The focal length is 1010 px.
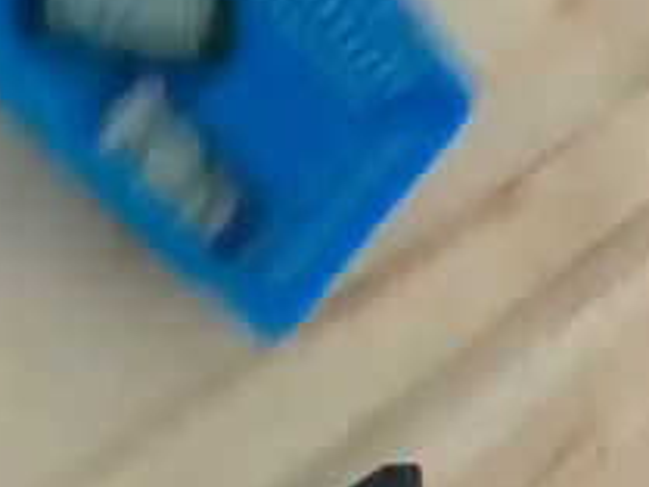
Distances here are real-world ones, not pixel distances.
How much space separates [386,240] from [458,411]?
7.6cm

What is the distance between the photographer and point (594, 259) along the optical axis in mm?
448

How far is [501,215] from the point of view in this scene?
42.0 centimetres

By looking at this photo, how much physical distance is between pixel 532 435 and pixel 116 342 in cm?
18.2

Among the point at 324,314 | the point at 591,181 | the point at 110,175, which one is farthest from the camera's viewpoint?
the point at 591,181

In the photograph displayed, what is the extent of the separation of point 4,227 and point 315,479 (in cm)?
13.4

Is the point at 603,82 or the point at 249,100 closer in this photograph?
the point at 249,100

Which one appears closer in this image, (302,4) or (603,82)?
(302,4)

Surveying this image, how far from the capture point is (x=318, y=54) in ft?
1.21

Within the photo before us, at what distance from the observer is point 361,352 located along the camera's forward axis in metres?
0.38

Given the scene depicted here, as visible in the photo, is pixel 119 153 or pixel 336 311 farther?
pixel 336 311

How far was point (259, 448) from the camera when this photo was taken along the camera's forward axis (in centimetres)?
36.0

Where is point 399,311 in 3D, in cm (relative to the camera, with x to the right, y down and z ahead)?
(2.9, 2.6, 39.1)

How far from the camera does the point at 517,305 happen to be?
1.386 feet

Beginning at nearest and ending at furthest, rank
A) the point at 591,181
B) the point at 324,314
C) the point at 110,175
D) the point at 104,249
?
the point at 110,175, the point at 104,249, the point at 324,314, the point at 591,181

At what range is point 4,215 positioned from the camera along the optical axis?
323 millimetres

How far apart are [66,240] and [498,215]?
17.3 centimetres

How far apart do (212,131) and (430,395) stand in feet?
0.43

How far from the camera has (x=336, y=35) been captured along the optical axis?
0.36 m

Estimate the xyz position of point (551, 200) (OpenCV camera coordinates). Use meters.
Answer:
(0.099, -0.019, 0.436)

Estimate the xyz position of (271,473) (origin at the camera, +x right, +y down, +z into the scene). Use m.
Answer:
(-0.017, 0.081, 0.362)

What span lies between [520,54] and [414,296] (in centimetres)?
11.7

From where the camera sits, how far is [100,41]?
32.8 cm
